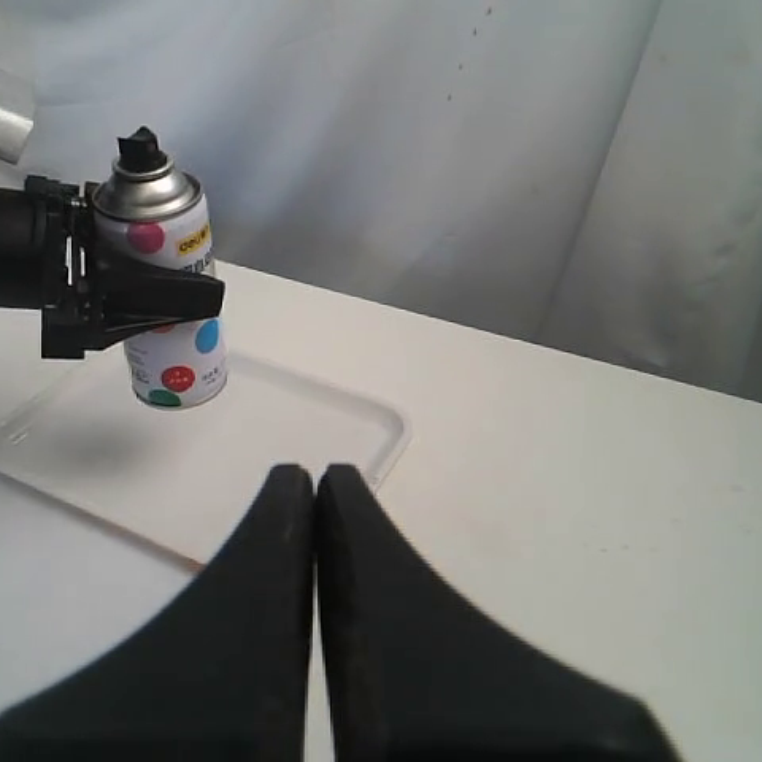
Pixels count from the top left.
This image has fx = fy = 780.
To get my fingers lined up with the black nozzle, which way and how far do I move sideways? I need it in cm.
Answer: left 7.5 cm
I need the distance from the fingertips to the spray can. I need it in cm.
Answer: about 28.0 cm
